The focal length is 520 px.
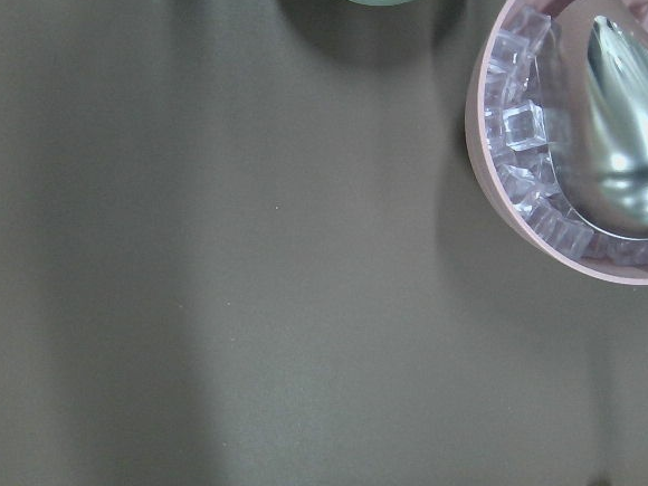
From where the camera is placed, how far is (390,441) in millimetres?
377

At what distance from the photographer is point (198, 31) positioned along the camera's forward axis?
1.154ft

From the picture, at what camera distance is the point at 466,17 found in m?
0.368

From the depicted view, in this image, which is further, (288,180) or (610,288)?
(610,288)

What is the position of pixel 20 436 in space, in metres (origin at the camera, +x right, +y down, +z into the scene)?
(-0.206, 0.131, 0.352)

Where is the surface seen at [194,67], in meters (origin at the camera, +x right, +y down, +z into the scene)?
(-0.088, -0.119, 0.353)

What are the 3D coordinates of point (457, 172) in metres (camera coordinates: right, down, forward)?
(0.097, -0.051, 0.373)

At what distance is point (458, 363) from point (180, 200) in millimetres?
231

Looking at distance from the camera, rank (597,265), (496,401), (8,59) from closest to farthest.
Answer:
1. (597,265)
2. (8,59)
3. (496,401)

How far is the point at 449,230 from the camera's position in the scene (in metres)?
0.374

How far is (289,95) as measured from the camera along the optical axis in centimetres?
35.9

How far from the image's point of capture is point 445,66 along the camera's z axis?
36.8 cm

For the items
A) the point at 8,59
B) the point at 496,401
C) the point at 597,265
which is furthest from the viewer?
the point at 496,401

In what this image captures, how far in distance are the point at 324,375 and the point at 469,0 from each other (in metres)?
0.288

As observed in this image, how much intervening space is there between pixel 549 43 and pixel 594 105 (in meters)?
0.050

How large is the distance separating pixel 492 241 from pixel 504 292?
0.126ft

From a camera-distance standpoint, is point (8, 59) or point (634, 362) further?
point (634, 362)

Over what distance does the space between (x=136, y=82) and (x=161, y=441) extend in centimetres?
24.8

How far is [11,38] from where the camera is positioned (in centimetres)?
34.1

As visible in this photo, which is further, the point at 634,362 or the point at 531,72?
the point at 634,362

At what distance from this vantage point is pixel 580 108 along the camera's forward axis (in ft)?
0.994

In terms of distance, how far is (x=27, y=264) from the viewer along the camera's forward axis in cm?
34.8

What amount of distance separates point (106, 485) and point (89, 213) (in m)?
0.188
